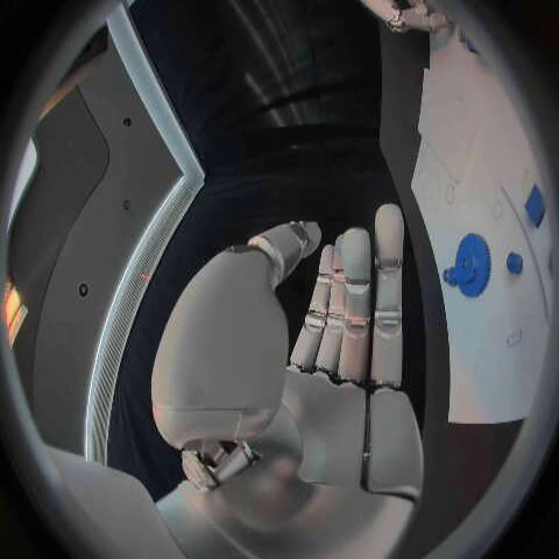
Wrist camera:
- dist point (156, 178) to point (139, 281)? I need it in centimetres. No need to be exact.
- 89 cm
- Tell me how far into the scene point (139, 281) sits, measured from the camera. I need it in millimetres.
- 1008 mm
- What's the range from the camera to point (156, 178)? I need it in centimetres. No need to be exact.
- 122 cm
